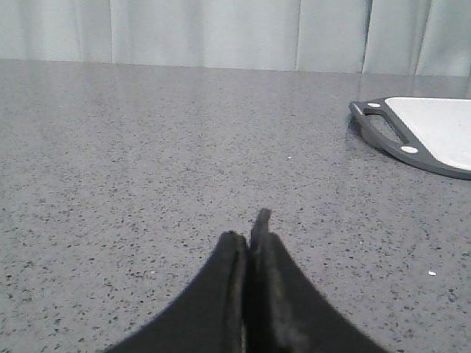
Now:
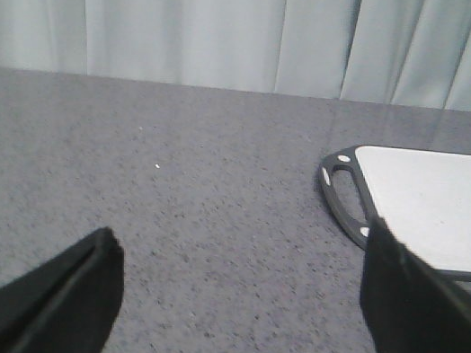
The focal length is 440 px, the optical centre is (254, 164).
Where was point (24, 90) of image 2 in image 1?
[54, 73]
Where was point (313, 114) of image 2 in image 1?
[337, 82]
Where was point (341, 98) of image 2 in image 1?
[364, 71]
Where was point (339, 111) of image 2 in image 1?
[363, 80]
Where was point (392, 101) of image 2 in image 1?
[416, 72]
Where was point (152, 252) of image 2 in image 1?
[187, 168]
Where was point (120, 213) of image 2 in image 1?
[152, 144]
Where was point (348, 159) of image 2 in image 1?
[378, 105]
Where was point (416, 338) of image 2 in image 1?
on the gripper
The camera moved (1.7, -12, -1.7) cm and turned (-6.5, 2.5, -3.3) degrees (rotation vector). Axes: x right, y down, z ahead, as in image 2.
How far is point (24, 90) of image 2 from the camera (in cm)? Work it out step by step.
In image 1: (54, 73)
Lens distortion: small
With the camera's turn undone = (54, 73) rotated by (6.5, -2.5, 3.3) degrees = (31, 4)
Shift in y = 4 − 90 = -86 px
Pixels from centre = 4 − 164 = -160 px
Depth = (focal length × move down − pixels from centre × move ahead) / shift = (440 × (-12) − (-160) × (-1.7)) / (-86) = (-5280 − 272) / (-86) = -5552 / (-86) = 64.6 cm
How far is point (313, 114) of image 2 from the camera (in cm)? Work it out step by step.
In image 1: (337, 82)
Lens distortion: small
With the camera's turn undone = (337, 82) rotated by (6.5, -2.5, 3.3) degrees = (325, 34)
Shift in y = 34 − 114 = -80 px
Pixels from centre = 34 − 164 = -130 px
Depth = (focal length × move down − pixels from centre × move ahead) / shift = (440 × (-12) − (-130) × (-1.7)) / (-80) = (-5280 − 221) / (-80) = -5501 / (-80) = 68.8 cm
